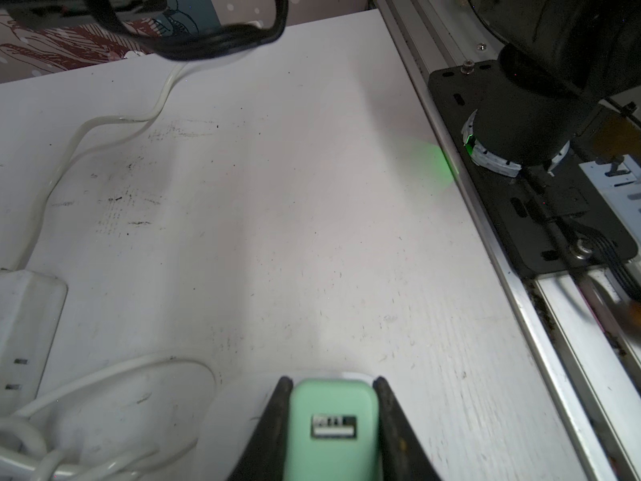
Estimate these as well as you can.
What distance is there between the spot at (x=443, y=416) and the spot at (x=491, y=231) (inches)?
Best guess: 4.6 in.
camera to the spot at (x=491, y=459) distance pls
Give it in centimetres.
Somewhere near 13.2 cm.
